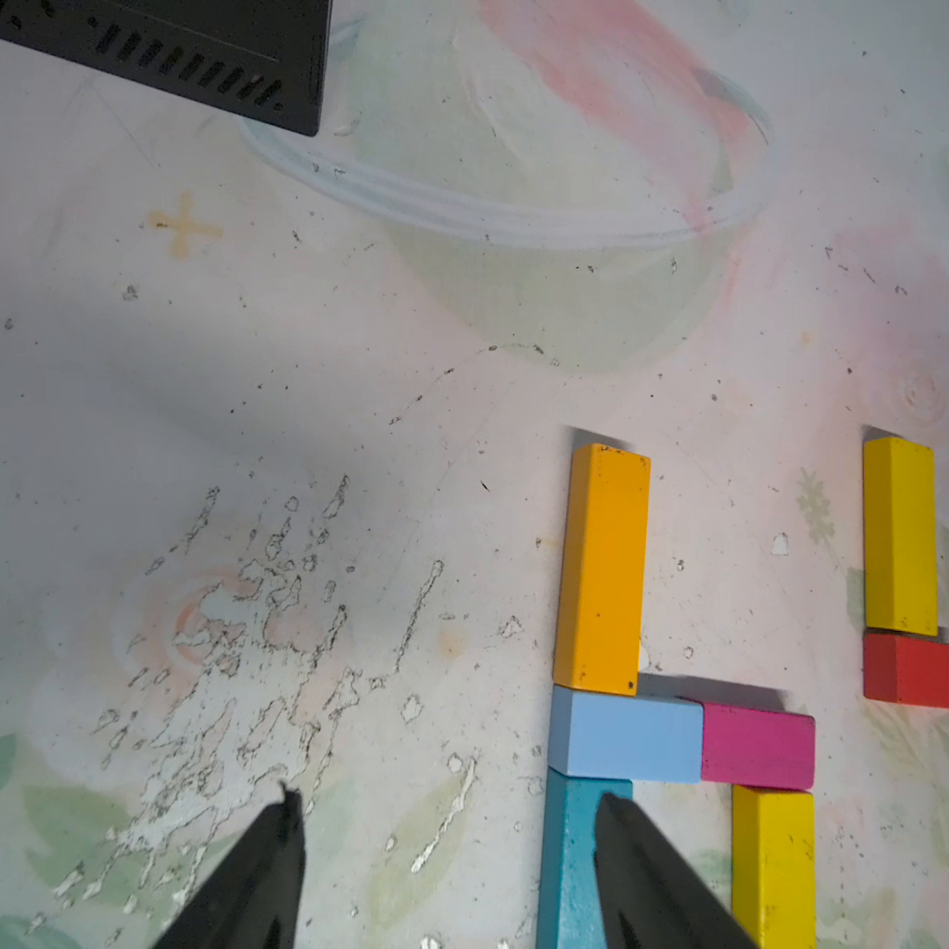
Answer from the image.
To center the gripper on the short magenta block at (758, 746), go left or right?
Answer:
To grasp the short magenta block at (758, 746), the jaws have to slide right.
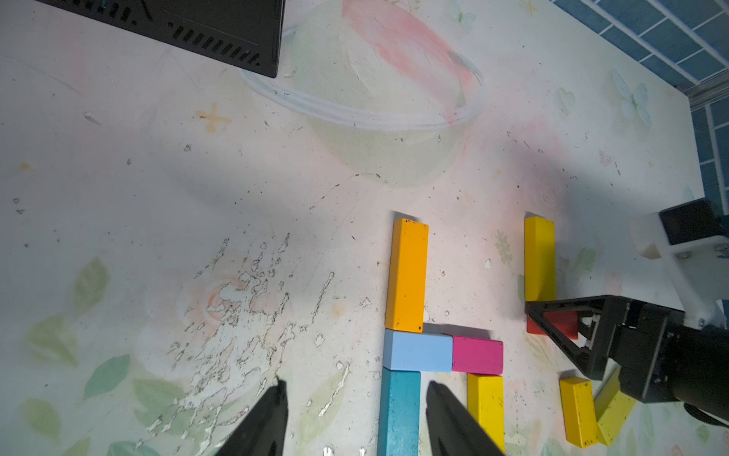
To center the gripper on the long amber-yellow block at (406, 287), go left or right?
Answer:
To grasp the long amber-yellow block at (406, 287), the jaws have to slide right.
